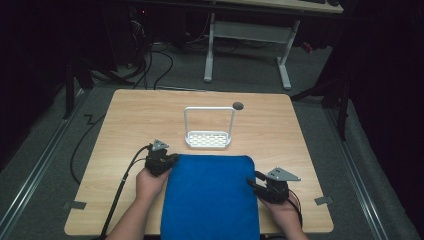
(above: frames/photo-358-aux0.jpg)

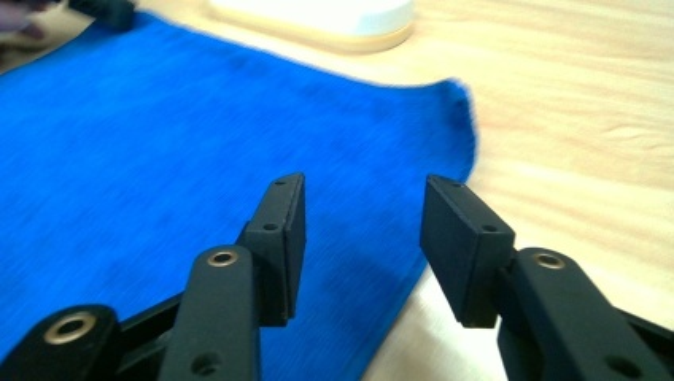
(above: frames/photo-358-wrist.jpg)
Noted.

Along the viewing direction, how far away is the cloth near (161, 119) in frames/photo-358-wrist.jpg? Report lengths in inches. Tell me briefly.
7.5 inches or so.
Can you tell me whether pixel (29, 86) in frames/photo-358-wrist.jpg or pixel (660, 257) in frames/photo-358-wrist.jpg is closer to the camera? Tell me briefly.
Pixel (660, 257) in frames/photo-358-wrist.jpg.
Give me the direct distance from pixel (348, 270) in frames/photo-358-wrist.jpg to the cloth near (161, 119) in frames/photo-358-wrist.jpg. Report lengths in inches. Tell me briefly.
Best guess: 5.5 inches.
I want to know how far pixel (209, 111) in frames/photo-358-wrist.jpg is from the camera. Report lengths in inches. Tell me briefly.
About 7.6 inches from the camera.
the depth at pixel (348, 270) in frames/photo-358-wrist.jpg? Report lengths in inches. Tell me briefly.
5.0 inches from the camera.
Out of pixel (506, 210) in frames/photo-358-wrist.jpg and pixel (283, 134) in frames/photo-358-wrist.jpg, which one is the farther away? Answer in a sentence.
The more distant is pixel (283, 134) in frames/photo-358-wrist.jpg.
